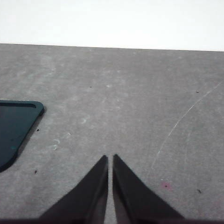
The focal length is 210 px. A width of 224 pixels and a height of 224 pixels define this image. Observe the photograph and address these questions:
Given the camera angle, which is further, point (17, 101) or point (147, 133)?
point (17, 101)

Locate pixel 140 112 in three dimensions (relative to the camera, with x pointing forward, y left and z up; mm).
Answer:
(371, -50, 0)

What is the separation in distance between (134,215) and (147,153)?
22.5cm

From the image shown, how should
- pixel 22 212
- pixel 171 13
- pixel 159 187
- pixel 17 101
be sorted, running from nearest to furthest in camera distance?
1. pixel 22 212
2. pixel 159 187
3. pixel 17 101
4. pixel 171 13

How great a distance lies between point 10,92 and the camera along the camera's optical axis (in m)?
0.426

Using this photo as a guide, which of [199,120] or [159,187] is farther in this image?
[199,120]

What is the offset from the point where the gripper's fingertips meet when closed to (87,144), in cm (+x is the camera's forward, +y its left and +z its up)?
(17.7, 3.4, -1.8)

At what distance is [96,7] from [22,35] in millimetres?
255

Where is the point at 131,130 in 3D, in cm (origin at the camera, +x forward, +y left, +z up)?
(32.8, -3.0, -3.0)

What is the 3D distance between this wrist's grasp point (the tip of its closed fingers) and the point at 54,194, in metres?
0.141

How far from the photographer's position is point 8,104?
0.379 meters

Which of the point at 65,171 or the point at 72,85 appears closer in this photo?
the point at 65,171

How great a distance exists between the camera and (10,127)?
32.5 cm

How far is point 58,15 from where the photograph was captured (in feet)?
2.073

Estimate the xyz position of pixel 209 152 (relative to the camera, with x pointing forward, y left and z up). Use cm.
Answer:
(29.2, -13.3, -5.5)

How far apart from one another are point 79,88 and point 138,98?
12.7 centimetres

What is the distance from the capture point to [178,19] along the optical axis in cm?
61.3

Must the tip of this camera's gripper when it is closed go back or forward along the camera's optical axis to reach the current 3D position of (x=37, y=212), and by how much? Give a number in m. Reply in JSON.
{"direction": "forward", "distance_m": 0.092}

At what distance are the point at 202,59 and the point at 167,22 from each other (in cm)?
14.9

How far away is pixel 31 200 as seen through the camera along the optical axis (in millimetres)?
226

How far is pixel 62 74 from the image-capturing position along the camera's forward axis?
50.0cm

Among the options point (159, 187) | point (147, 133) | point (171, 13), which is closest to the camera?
point (159, 187)

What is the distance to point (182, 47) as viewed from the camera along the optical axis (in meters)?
0.655

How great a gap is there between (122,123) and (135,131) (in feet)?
0.088

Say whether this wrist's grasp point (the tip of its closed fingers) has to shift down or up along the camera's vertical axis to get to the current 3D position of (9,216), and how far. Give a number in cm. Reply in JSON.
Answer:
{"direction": "down", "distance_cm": 7.6}

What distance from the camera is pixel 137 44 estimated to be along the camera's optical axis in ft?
2.167

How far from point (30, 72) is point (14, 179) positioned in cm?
32.1
